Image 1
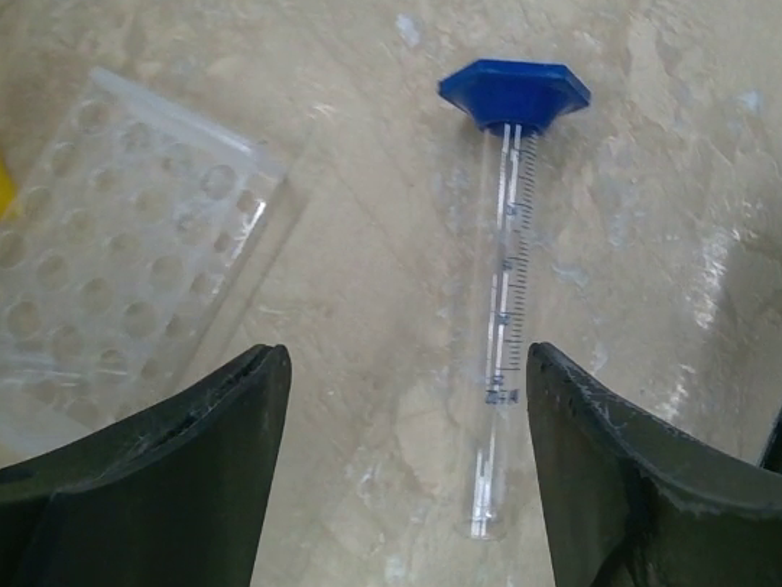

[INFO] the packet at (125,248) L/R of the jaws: Left
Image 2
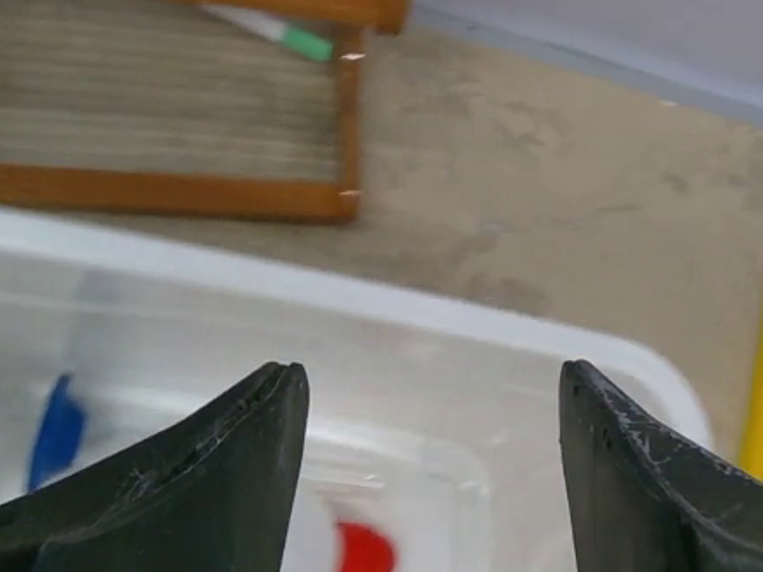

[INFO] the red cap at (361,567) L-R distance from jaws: Left 1.8 inches
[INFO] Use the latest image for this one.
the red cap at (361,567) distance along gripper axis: 2.0 inches
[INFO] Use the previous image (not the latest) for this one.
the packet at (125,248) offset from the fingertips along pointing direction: 3.6 inches
